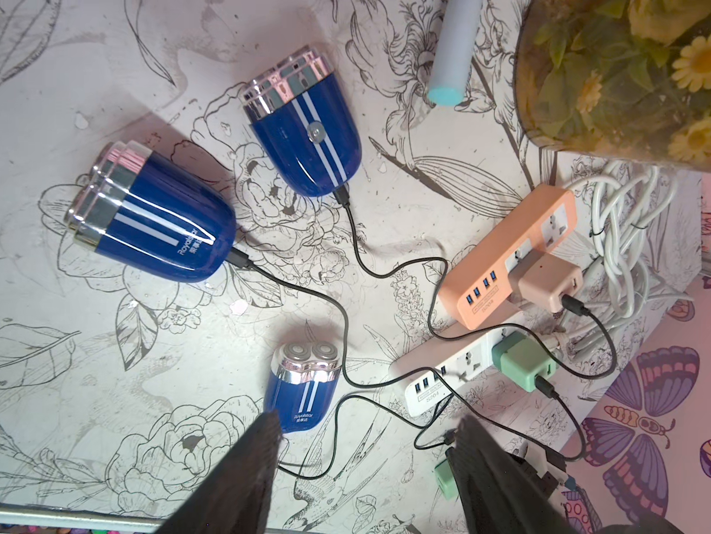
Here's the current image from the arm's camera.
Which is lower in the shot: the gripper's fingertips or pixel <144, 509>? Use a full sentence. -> Pixel <144, 509> is lower in the shot.
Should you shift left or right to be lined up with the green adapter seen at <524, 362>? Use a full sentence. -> To bring the tool in line with the green adapter seen at <524, 362>, nudge it right.
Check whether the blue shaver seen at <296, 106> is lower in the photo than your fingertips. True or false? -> False.
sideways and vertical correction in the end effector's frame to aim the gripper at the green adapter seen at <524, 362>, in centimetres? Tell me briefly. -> It's 15.4cm right and 13.0cm down.
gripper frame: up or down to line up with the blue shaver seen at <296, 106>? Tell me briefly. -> Move up.
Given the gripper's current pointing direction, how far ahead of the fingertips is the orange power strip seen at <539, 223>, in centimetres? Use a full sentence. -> Projected onto the approach axis, the distance from the fingertips to the orange power strip seen at <539, 223> comes to 21.1cm.
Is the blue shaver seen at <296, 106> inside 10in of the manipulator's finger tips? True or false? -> true
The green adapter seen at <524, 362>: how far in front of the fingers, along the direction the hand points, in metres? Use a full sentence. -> To be level with the green adapter seen at <524, 362>, the gripper must still advance 0.161m.
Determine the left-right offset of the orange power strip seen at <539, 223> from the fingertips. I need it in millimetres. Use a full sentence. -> To be in line with the orange power strip seen at <539, 223>, the fingertips should slide 164mm right.
